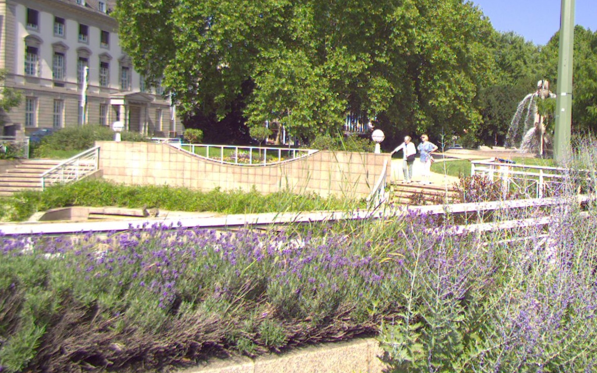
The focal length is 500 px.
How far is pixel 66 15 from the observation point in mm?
55783

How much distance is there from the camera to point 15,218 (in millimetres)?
17072

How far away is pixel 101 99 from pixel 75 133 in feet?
121

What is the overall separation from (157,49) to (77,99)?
2581 cm

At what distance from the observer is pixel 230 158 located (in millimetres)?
20444

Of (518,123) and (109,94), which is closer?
(109,94)

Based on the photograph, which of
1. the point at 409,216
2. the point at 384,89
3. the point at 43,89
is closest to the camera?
the point at 409,216

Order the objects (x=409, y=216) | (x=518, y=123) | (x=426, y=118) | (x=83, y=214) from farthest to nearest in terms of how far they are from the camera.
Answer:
(x=518, y=123)
(x=426, y=118)
(x=83, y=214)
(x=409, y=216)

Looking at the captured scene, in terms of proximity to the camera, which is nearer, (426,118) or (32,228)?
(32,228)

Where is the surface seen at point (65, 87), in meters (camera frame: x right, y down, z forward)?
(-24.44, -10.24, 56.60)

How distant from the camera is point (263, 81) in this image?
28.5 m

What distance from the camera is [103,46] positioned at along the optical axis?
6140cm

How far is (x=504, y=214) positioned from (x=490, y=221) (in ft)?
8.38

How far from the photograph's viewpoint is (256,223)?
53.4 ft

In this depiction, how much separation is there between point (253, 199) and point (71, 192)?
6.69 m

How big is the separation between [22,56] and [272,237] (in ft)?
151

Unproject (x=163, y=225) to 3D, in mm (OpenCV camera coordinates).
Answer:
(-4462, 1228, 17928)

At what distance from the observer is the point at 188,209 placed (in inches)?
707

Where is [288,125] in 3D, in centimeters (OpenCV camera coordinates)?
(-53, -338, 2886)

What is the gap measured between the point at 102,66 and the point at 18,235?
5012cm

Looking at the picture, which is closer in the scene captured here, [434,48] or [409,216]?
[409,216]

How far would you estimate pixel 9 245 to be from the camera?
1615cm

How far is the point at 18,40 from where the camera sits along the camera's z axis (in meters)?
51.0
